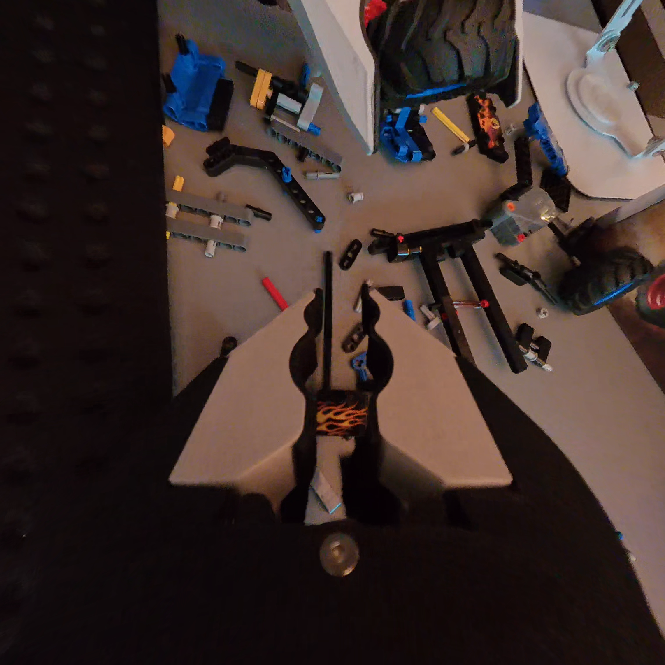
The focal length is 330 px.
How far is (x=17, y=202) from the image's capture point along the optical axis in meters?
0.15

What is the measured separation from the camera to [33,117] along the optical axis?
161 mm

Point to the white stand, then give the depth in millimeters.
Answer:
(589, 134), 326 millimeters

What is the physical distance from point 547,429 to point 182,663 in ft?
0.84

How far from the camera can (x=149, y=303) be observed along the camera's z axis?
0.527 ft

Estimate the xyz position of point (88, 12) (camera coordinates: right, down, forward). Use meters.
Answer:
(-0.133, -0.175, 0.180)

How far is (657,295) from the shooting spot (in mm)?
244

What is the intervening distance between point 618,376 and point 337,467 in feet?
0.81

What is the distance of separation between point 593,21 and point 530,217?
1.248ft

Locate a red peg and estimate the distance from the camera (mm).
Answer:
(275, 293), 192 mm

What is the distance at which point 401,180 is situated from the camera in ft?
0.81

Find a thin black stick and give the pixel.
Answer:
(327, 314)

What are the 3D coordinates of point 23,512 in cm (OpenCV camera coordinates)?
(-11.4, 6.6, 12.8)

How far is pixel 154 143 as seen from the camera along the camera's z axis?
0.18 metres

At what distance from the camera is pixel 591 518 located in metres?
0.06

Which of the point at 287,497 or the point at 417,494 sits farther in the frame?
the point at 287,497

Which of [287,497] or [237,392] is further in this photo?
[287,497]

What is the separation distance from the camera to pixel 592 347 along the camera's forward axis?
26.2 cm

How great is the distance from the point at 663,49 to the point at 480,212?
0.48 meters

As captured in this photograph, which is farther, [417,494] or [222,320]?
[222,320]
